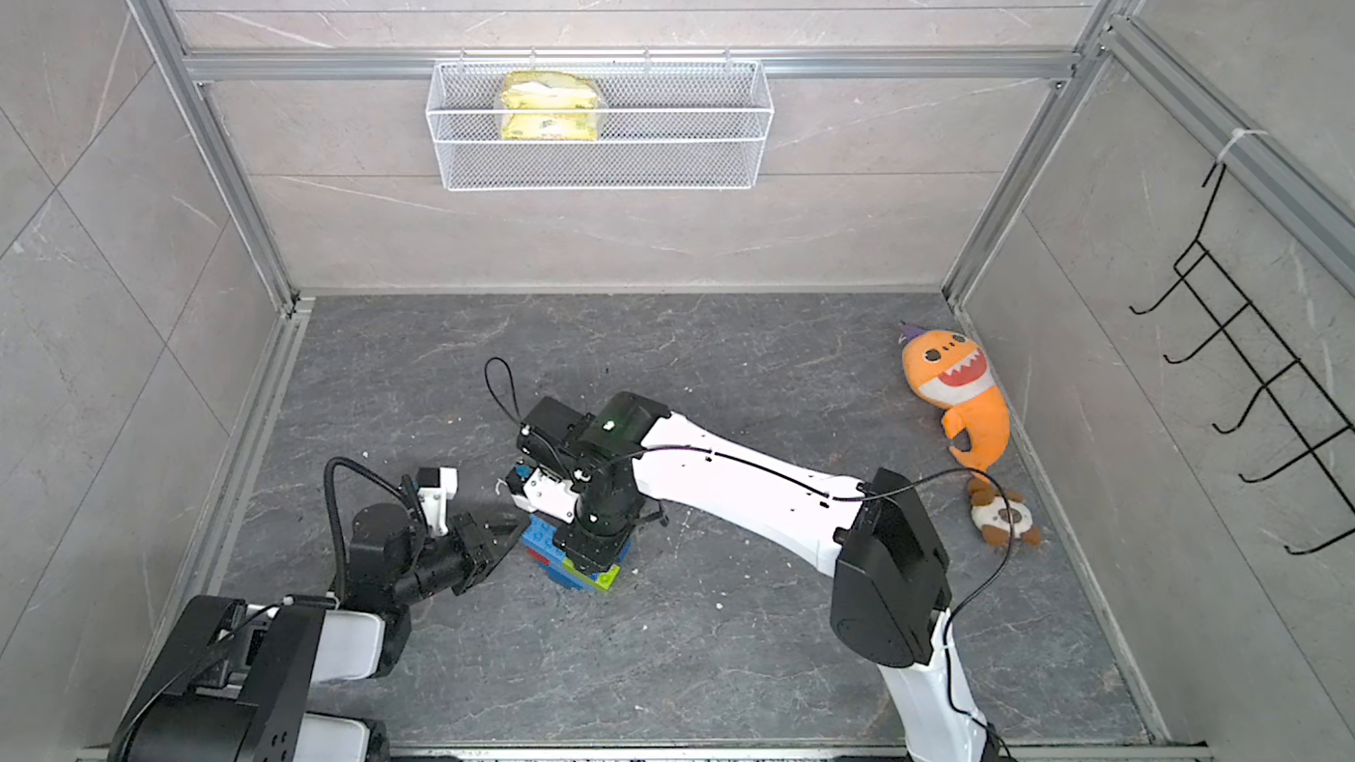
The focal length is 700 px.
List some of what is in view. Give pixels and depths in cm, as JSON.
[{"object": "green lego brick", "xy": [604, 580], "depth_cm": 83.3}, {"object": "orange shark plush toy", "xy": [950, 370], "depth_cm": 101.9}, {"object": "white wire mesh basket", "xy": [492, 126], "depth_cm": 90.7}, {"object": "black wire hook rack", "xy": [1198, 268], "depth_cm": 77.3}, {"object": "yellow packet in basket", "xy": [522, 90], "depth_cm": 88.2}, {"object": "aluminium frame rail", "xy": [191, 56], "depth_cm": 93.0}]
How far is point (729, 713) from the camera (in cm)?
80.9
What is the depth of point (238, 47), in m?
0.932
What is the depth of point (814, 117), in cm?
101.2
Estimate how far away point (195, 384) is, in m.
1.010
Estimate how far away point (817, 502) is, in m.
0.526
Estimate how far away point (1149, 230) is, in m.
0.861
